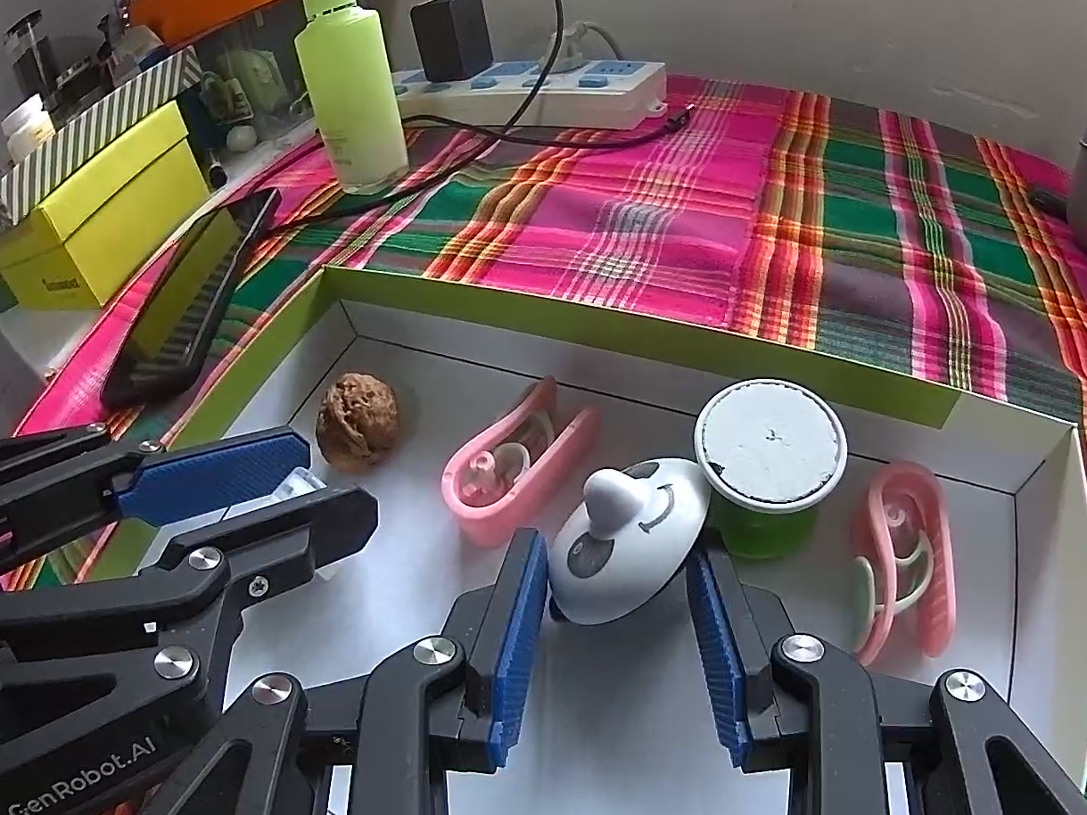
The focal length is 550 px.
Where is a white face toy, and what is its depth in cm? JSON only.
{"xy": [638, 524], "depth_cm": 10.6}
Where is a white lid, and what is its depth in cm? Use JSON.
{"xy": [771, 443], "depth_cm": 11.4}
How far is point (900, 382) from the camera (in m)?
0.121
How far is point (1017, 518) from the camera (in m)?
0.126
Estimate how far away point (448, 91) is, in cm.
32.3
